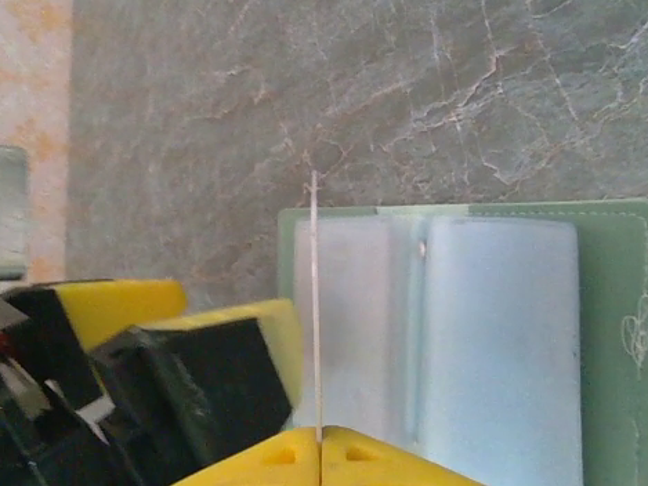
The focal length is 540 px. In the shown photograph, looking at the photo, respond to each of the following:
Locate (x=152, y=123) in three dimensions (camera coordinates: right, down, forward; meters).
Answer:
(-0.127, -0.089, 0.400)

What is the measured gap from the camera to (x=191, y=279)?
0.347 metres

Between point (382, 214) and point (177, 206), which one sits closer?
point (382, 214)

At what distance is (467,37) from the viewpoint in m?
0.182

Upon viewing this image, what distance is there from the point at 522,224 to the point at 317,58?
13.0 centimetres

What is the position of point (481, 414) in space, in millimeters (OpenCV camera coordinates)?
(50, 55, 171)

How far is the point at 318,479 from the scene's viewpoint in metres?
0.072

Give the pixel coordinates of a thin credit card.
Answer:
(315, 297)

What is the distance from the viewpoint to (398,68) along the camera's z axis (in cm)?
20.7

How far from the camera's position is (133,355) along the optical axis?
14.7 cm

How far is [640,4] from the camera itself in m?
0.140

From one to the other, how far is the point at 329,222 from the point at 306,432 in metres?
0.143

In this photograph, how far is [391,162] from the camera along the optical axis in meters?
0.209

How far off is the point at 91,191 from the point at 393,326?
0.417 meters

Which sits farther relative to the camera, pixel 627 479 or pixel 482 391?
pixel 482 391

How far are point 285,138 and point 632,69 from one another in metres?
0.159

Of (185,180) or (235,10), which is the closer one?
(235,10)

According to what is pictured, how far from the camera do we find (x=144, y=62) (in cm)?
41.3
